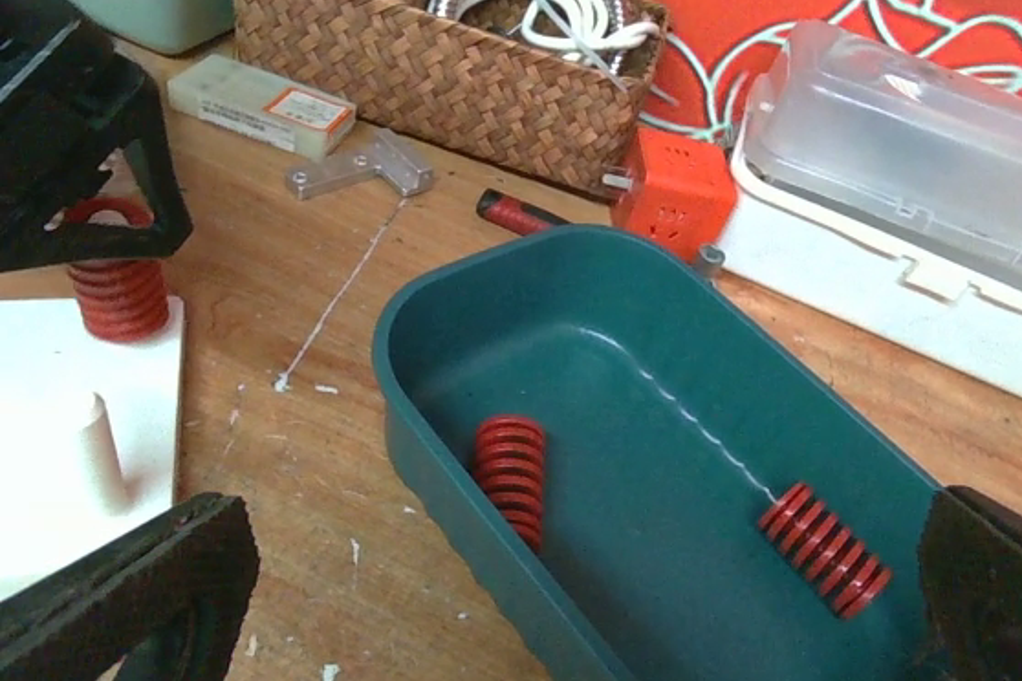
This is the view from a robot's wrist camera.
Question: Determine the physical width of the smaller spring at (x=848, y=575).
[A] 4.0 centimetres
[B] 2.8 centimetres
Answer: [B]

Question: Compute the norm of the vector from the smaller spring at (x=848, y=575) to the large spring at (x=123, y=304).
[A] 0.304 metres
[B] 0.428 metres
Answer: [A]

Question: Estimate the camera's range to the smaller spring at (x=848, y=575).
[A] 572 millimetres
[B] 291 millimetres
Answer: [B]

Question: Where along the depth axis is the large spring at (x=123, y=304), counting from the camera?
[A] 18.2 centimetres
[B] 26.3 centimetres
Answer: [B]

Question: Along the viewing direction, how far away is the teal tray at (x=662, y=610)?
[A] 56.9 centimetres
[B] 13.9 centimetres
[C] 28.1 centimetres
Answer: [C]

